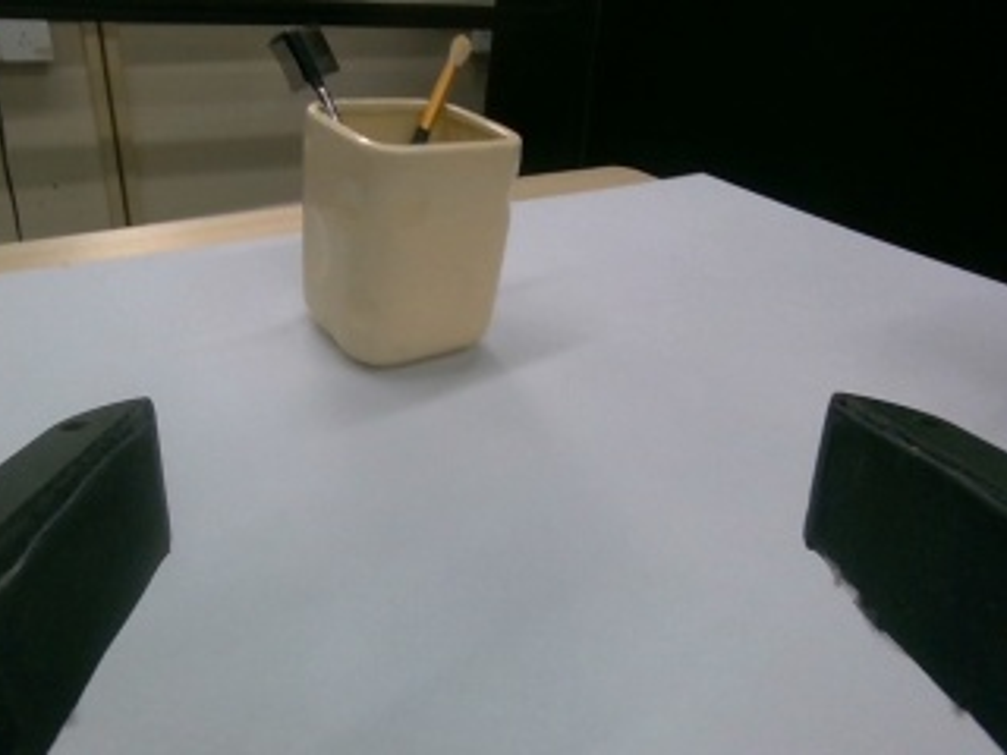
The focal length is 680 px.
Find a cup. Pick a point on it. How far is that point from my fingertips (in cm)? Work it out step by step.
Where the fingertips would meet: at (482, 416), depth ≈ 11.2 cm
Cup: at (407, 228), depth ≈ 28.7 cm
Forward = object depth − fingertip depth = 28.7 − 11.2 = 17.5 cm
Right of the fingertips ≈ -1.5 cm
Down from the fingertips ≈ -6.9 cm
Total distance = √(forward² + right² + down²) = √(17.5² + (-1.5)² + (-6.9)²) = 18.9 cm
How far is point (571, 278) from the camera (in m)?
0.443
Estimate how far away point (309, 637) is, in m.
0.205
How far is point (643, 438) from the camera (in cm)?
30.5
